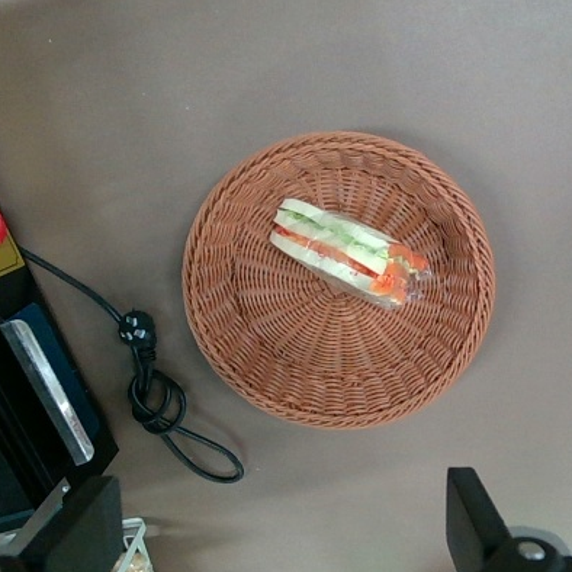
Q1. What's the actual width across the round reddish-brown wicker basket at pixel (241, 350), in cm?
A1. 29.4 centimeters

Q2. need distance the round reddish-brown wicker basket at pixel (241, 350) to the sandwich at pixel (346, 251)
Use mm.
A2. 178 millimeters

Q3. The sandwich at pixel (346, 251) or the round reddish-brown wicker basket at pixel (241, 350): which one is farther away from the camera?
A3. the round reddish-brown wicker basket

